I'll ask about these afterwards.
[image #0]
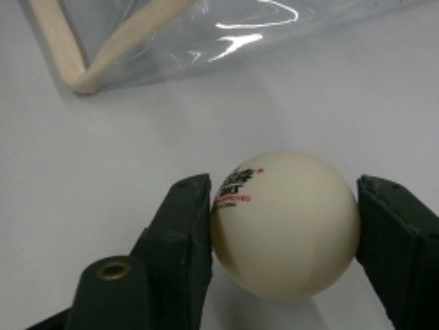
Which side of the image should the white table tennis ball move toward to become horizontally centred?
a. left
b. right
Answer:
a. left
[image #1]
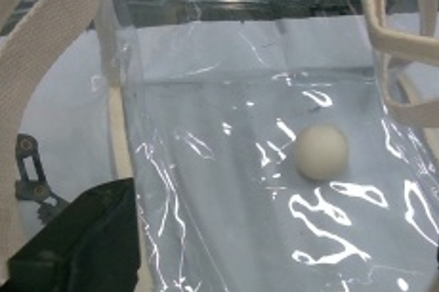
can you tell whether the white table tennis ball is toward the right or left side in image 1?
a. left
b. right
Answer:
b. right
